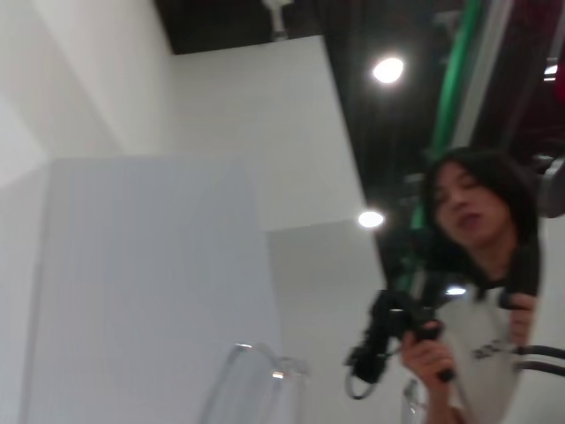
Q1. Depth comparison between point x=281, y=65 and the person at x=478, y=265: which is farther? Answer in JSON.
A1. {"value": "point x=281, y=65"}

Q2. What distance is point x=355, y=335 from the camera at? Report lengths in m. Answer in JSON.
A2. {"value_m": 1.940}

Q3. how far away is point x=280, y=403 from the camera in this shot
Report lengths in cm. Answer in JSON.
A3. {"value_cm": 81.4}

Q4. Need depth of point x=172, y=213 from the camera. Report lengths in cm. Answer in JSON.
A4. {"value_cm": 99.5}

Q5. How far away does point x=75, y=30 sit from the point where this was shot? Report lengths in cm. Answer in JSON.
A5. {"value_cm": 142.7}

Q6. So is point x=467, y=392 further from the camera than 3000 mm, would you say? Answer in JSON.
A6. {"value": false}

